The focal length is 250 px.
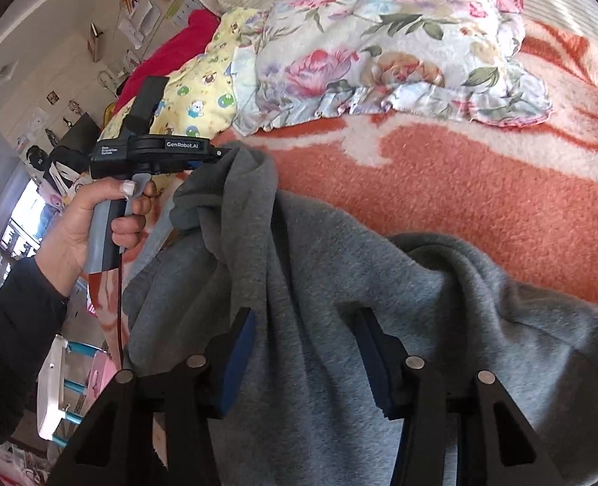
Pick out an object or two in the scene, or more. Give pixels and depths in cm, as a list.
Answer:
- grey pants [328,285]: 12.8 cm

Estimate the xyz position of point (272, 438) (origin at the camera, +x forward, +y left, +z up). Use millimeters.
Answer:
(91, 13, -90)

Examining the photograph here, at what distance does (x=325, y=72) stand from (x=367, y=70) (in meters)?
0.061

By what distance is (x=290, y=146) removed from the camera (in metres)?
0.300

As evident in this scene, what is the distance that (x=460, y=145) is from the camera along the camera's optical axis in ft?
0.577

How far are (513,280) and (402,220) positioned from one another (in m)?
0.092

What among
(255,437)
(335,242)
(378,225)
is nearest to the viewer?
(255,437)

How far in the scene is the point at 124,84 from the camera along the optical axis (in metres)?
1.480

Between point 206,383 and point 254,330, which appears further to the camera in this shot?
point 254,330

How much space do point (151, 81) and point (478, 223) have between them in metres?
0.329

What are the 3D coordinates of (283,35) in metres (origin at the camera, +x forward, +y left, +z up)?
(0.292, 0.025, 0.317)

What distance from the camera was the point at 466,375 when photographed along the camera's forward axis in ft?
0.260

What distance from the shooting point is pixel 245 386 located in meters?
0.106

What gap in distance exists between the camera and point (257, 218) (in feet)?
0.567

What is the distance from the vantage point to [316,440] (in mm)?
96

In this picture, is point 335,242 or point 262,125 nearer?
point 335,242

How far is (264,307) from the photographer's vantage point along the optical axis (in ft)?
0.442

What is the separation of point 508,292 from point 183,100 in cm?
49.3
